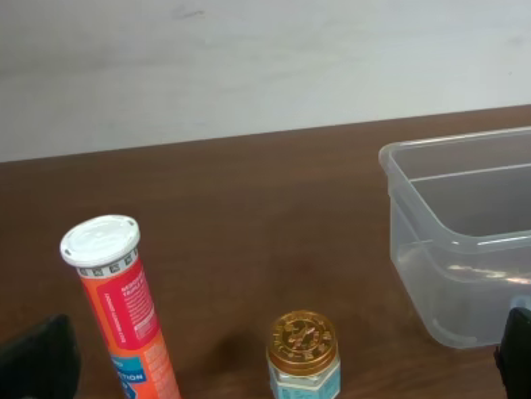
Is the container at (503, 244) or the white cap at (100, 240) located farther from the gripper's fingertips?
the container

In camera terms, the target is the container at (503, 244): what left/right, up/down and forward/back move should the small gold-lidded jar at (301, 348) make to get there?
right: 11.4 cm, up: 5.6 cm, forward: 0.7 cm

